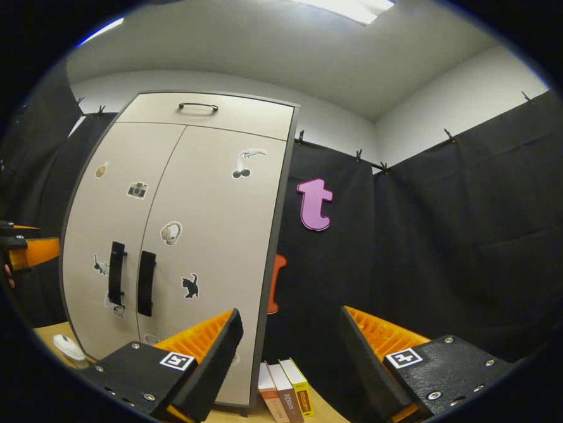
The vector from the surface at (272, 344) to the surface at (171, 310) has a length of 57.7 centimetres.
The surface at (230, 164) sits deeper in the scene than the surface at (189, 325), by 11.3 centimetres.
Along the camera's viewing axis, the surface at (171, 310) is 30.8 centimetres out.
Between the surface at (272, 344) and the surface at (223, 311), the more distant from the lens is the surface at (272, 344).
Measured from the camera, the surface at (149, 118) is 41.3 centimetres away.
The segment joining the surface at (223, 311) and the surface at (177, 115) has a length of 54.3 centimetres.
